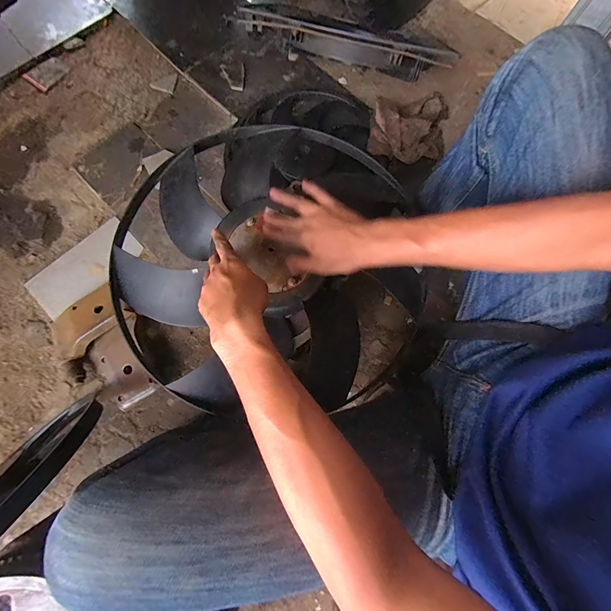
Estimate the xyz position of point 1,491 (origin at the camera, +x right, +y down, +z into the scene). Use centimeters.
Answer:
(-42.9, 26.3, 45.8)

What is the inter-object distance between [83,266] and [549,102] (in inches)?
35.00

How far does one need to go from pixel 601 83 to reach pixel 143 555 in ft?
1.90

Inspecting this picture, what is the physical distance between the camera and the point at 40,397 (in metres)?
0.70

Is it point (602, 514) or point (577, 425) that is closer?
point (602, 514)

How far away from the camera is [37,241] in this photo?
79.2 cm

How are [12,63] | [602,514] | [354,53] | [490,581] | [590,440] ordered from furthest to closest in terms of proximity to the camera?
[12,63] > [354,53] > [490,581] > [590,440] > [602,514]

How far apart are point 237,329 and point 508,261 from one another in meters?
0.28

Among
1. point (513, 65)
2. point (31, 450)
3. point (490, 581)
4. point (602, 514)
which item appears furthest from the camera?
point (31, 450)

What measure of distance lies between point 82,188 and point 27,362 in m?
0.44

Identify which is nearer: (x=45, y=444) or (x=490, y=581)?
(x=490, y=581)

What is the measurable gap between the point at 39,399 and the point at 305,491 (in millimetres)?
744

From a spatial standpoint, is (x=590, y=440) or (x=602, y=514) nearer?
(x=602, y=514)

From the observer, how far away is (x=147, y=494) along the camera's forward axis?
24.0 cm

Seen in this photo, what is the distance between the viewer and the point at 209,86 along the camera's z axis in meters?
0.90

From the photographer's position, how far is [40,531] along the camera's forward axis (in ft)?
1.27

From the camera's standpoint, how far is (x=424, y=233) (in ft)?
1.16

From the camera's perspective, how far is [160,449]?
29.4cm

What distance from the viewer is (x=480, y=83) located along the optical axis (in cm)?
92.6

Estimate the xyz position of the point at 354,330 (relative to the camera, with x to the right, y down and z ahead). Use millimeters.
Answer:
(75, 38, 497)

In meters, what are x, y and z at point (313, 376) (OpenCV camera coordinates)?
(0.011, 0.104, 0.473)

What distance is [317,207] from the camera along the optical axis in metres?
0.43

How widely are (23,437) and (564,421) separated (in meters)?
0.93
